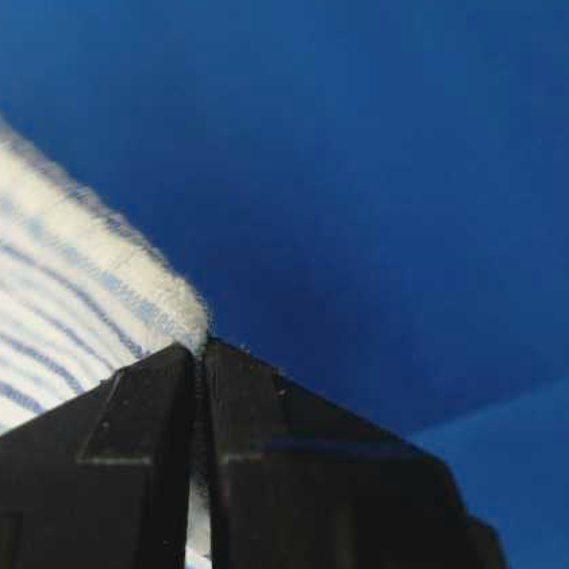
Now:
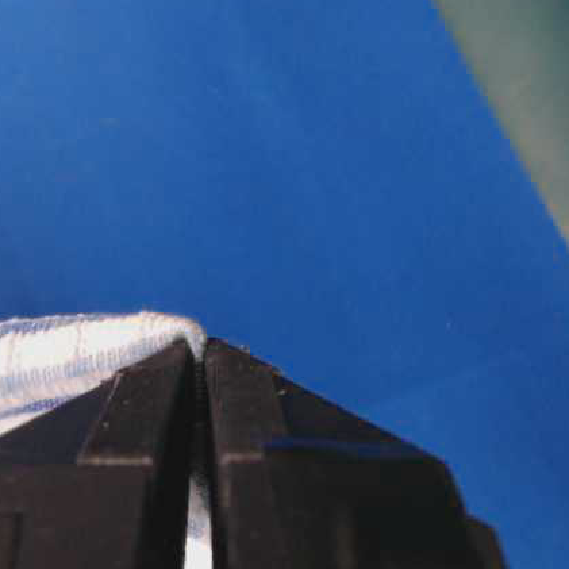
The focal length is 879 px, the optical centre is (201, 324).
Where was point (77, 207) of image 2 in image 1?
[236, 166]
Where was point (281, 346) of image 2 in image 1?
[459, 313]
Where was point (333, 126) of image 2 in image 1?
[510, 74]
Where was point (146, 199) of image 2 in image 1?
[308, 156]
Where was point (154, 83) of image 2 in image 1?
[313, 33]
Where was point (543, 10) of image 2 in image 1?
out of view
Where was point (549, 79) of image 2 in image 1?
out of view
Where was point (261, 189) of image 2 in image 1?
[432, 144]
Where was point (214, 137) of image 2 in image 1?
[379, 88]
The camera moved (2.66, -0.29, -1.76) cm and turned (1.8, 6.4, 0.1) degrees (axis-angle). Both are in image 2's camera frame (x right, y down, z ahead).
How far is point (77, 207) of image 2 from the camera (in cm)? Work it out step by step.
In image 1: (236, 166)
Lens distortion: small
Without the rotation = (236, 166) rotated by (-1.8, -6.4, -0.1) degrees = (138, 194)
Shift in x = 138 - 77 = 61 px
Pixels from centre = 138 - 201 = -63 px
Depth = (focal length × move right - pixels from centre × move ahead) / shift = (879 × 2.66 - (-63) × (-1.76)) / 61 = (2338.14 - 110.88) / 61 = 2227.26 / 61 = 36.5 cm
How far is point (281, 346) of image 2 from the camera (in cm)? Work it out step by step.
In image 1: (459, 313)
Lens distortion: small
Without the rotation = (459, 313) rotated by (-1.8, -6.4, -0.1) degrees = (355, 340)
Shift in x = 355 - 281 = 74 px
Pixels from centre = 355 - 201 = 154 px
Depth = (focal length × move right - pixels from centre × move ahead) / shift = (879 × 2.66 - 154 × (-1.76)) / 74 = (2338.14 - (-271.04)) / 74 = 2609.18 / 74 = 35.3 cm
